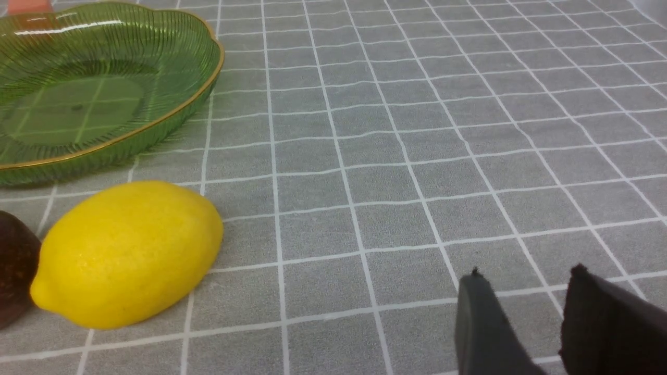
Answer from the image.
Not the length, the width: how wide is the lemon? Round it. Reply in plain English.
The lemon: about 7 cm.
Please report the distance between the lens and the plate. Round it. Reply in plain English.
The plate sits about 44 cm away.
